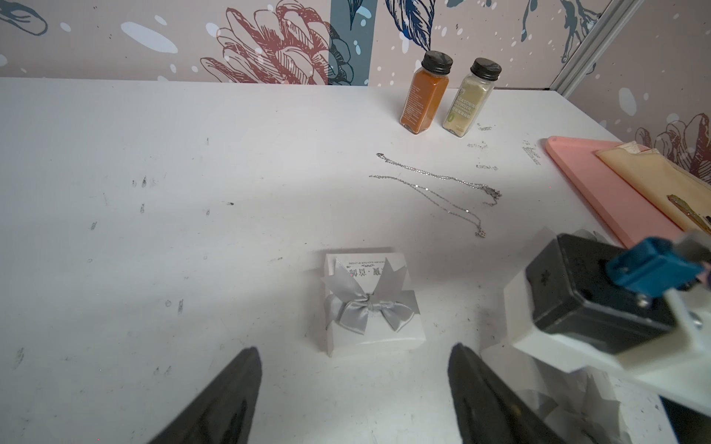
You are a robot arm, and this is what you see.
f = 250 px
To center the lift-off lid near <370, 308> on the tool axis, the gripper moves 1 cm right and 6 cm down.
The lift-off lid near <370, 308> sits 10 cm from the gripper's fingertips.
